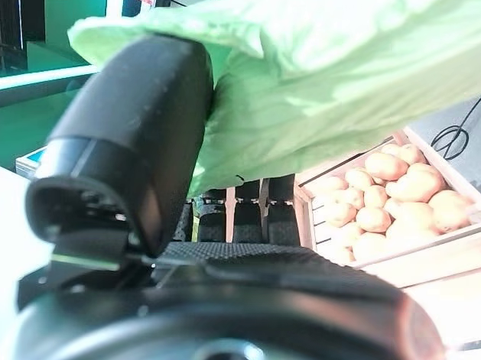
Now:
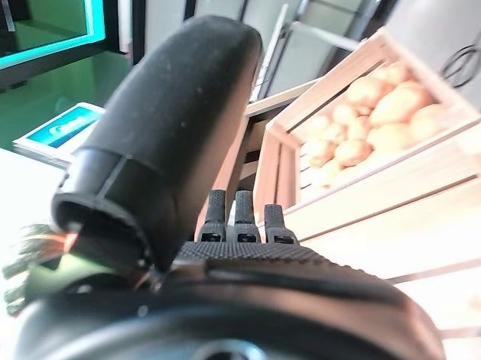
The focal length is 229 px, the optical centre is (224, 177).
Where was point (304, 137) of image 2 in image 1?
[315, 192]
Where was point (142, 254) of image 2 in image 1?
on the gripper
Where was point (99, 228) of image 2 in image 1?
on the gripper
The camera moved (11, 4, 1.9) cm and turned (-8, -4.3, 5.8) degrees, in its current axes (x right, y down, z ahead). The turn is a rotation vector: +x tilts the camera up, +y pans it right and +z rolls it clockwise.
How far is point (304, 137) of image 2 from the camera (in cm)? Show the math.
Match in image 1: (315, 192)
Lens distortion: small
Without the rotation = (315, 192) rotated by (8, 4.3, -5.8) degrees = (335, 149)
Disparity in x = 335 - 304 = 31 px
Pixels from centre = 335 - 224 = 111 px
Depth = (focal length * move right - pixels from centre * move ahead) / disparity = (229 * 11 - 111 * 1.9) / 31 = (2519 - 210.9) / 31 = 2308.1 / 31 = 74.5 cm
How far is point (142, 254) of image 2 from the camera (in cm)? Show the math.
Match in image 1: it moves with the camera, so can't triangulate
Depth by eye: about 5.5 cm
